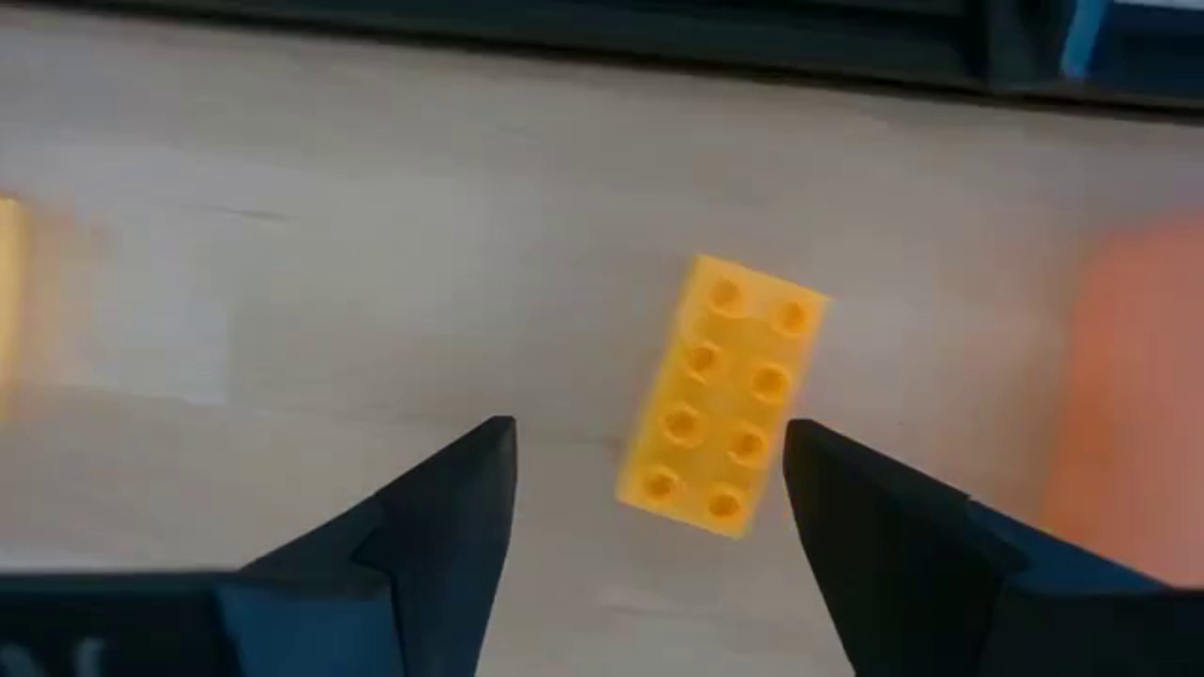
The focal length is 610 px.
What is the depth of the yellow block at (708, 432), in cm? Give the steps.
Physical size ≈ 6.5 cm
Edge pixels: (678, 520), (763, 272)
Apparent size = √((763 - 678)² + (520 - 272)²) = 262 px
Depth = focal length × physical size / apparent size = 610 × 6.5 / 262 = 15.1 cm
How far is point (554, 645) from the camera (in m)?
0.178
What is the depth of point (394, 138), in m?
0.163
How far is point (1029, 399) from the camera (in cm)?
16.8
